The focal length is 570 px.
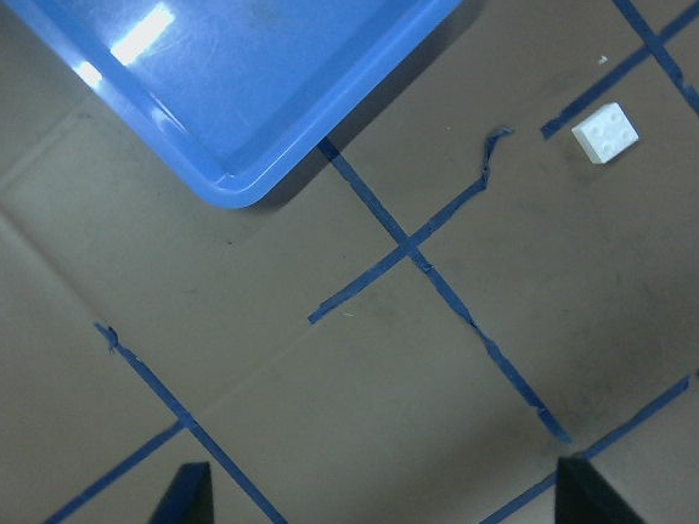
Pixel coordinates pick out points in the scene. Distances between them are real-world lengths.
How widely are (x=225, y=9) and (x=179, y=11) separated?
0.116 ft

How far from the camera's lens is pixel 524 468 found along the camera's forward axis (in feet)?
1.592

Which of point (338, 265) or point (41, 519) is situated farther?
point (41, 519)

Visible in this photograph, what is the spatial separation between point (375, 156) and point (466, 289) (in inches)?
5.14

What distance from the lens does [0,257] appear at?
0.461 metres

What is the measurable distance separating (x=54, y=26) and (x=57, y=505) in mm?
400

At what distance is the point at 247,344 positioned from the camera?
47.1 centimetres

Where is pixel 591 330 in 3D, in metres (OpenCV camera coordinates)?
(0.198, 0.056, 0.466)

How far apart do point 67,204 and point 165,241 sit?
0.277 ft

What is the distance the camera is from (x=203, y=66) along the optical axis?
1.428ft

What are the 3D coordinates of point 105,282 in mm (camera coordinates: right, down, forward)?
(-202, 17, 463)

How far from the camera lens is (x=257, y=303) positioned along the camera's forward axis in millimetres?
465

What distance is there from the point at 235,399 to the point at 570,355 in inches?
11.13

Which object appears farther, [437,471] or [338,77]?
[437,471]

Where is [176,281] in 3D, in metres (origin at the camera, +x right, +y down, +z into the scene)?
(-0.142, 0.016, 0.463)

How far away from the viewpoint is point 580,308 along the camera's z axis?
46.3 cm

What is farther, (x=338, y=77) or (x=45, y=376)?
(x=45, y=376)

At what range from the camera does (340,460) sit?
48.6cm

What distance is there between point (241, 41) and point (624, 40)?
0.289 metres

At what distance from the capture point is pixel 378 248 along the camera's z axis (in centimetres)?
45.7

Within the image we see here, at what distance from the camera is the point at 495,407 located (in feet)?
1.565
